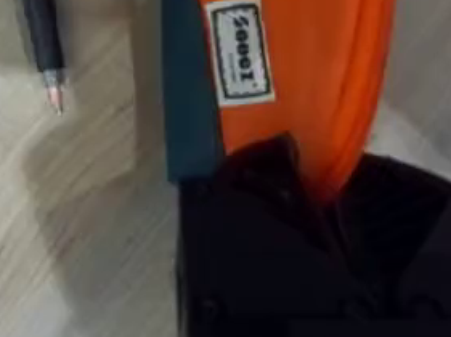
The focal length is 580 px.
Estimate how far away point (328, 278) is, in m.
0.130
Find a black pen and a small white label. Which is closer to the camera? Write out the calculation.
Black pen: at (45, 36), depth ~ 22.2 cm
Small white label: at (233, 15), depth ~ 19.0 cm
Depths: 19.0 < 22.2
Closer to the camera: small white label
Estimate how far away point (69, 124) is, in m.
0.235
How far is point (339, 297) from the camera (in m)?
0.125
